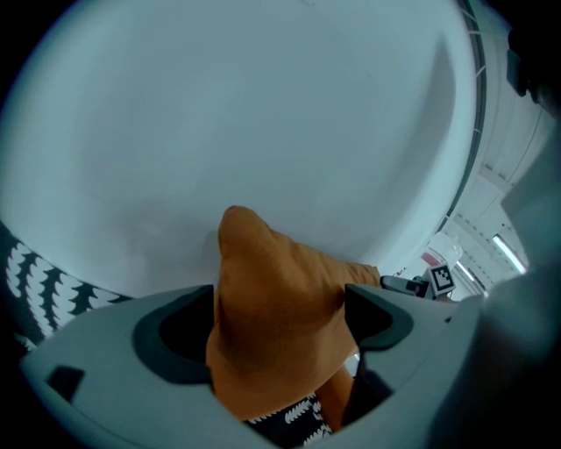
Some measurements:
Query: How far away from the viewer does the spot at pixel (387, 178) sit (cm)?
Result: about 17.8 cm
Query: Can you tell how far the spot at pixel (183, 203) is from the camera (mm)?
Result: about 91 mm
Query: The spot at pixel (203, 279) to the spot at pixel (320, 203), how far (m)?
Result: about 0.159 m
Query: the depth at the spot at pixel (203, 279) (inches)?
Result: about 5.2 in
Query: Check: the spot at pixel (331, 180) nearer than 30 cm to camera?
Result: yes
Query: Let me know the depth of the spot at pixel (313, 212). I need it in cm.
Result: about 14.9 cm
